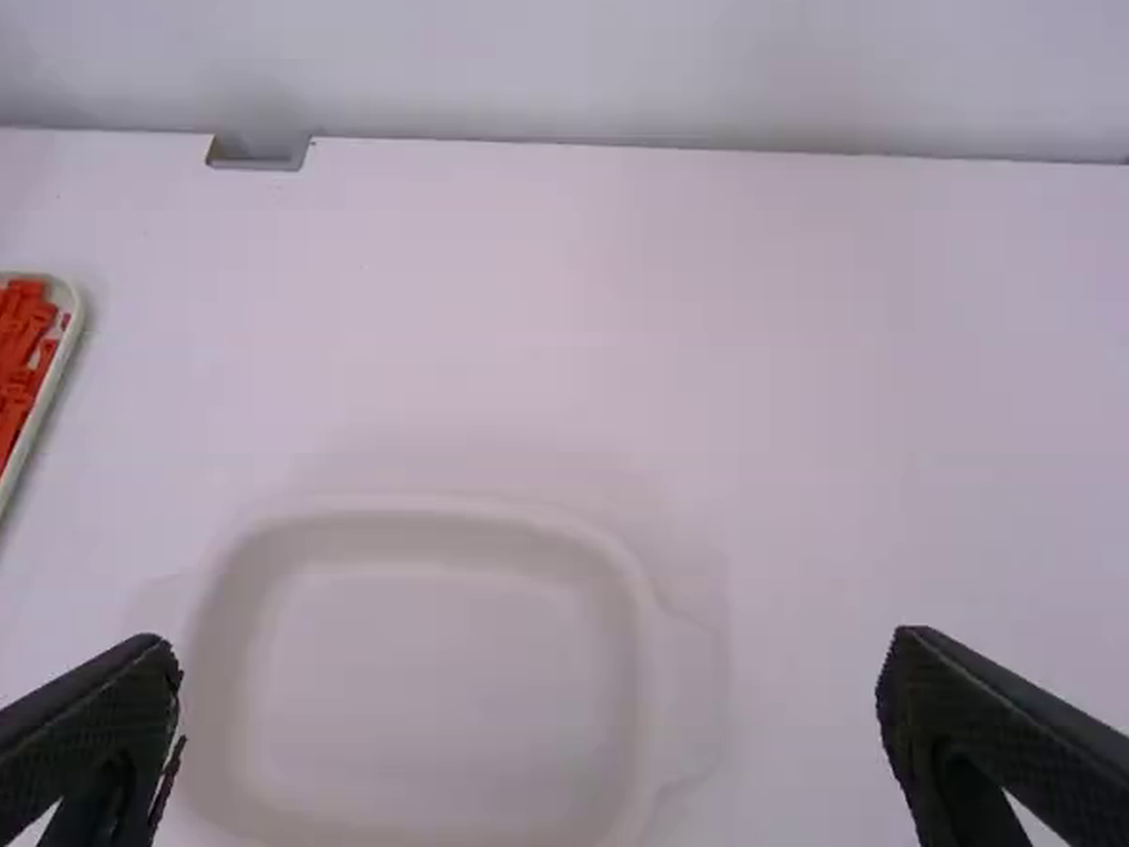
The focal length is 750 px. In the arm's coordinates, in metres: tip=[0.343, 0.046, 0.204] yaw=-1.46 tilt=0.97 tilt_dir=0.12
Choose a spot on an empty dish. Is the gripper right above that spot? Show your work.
Empty dish: at (442, 666)
Where the gripper would land: (547, 775)
Gap right in the image ~ -0.045 m
Gap up in the image ~ 0.042 m
Image right, in the arm's axes = (cos(yaw), sin(yaw)) = (cos(-1.46), sin(-1.46)) = (0.111, -0.994)
Image up, in the arm's axes = (-sin(yaw), cos(yaw)) = (0.994, 0.111)
Move = gap right * image right + gap up * image up = -0.045 * (0.111, -0.994) + 0.042 * (0.994, 0.111) = (0.037, 0.049) m
New position = tip + move = (0.343, 0.046) + (0.037, 0.049) = (0.380, 0.095) m
Length of the move = sqrt(0.037**2 + 0.049**2) = 0.061 m
Lined up (within 0.02 m)? 0.061 >= 0.02, so no
